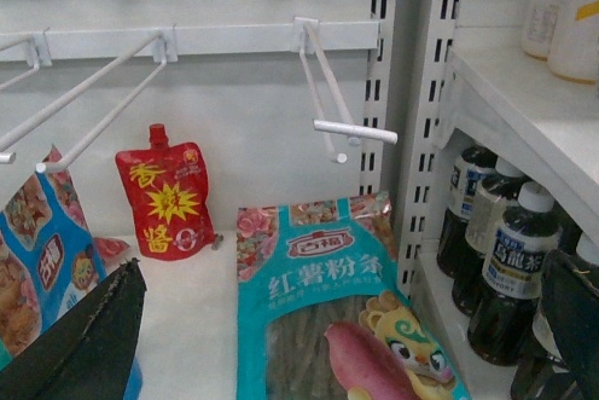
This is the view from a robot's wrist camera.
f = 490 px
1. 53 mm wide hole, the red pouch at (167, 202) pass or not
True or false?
false
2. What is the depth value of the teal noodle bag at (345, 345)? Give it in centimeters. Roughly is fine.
The teal noodle bag at (345, 345) sits about 42 cm away.
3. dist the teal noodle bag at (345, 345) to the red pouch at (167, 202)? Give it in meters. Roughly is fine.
They're about 0.27 m apart.
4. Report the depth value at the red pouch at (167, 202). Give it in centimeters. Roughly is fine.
The red pouch at (167, 202) sits about 57 cm away.
